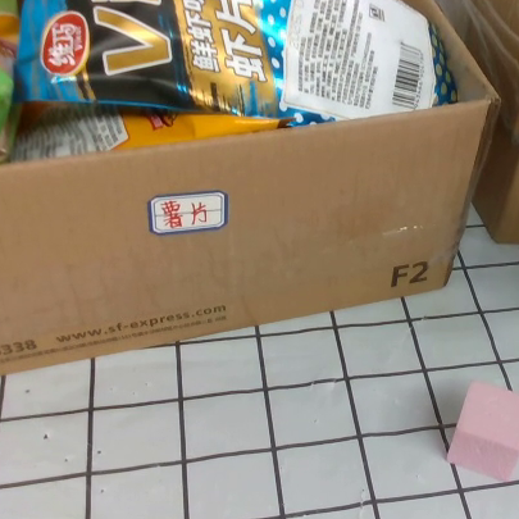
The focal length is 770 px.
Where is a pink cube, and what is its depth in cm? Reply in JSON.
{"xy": [494, 420], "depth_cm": 40.0}
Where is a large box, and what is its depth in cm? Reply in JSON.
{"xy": [321, 218], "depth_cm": 41.4}
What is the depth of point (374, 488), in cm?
40.7
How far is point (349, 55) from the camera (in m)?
0.39
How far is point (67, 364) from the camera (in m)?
0.44
